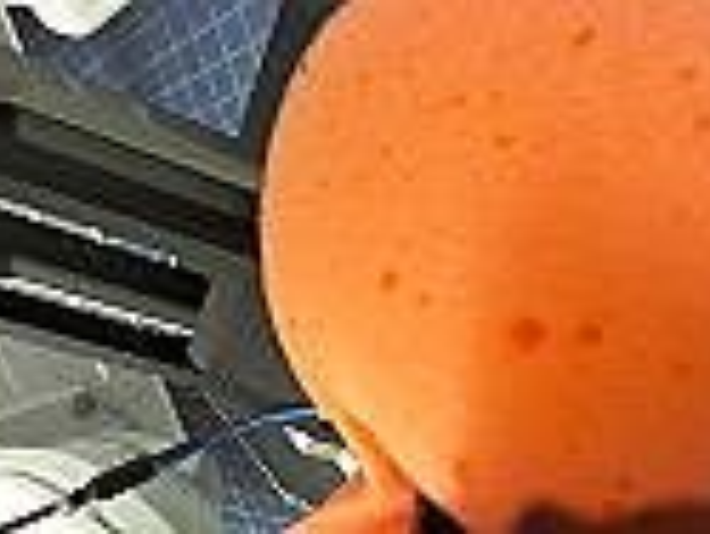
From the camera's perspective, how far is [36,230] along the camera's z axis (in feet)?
0.956

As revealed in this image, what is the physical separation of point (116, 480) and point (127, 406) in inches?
37.23

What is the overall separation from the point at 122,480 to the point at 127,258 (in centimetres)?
12.3

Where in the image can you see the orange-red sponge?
[559, 258]

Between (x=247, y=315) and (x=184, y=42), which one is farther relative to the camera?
(x=184, y=42)

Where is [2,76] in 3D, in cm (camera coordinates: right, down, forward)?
(-15.4, -8.4, 22.6)

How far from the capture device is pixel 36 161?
0.701ft

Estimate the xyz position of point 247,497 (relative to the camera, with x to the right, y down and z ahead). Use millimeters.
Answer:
(-243, 522, 1133)

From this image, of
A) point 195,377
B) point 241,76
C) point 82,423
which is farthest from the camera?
point 82,423

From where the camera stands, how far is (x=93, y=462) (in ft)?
2.009

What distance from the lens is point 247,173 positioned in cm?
25.3

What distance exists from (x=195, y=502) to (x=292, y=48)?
0.505 metres

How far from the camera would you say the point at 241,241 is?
230 millimetres

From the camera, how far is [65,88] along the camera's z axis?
0.237m

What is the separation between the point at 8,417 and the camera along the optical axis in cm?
96.4

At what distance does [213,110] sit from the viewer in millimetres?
830

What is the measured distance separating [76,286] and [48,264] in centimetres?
1.9

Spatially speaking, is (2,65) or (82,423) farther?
(82,423)
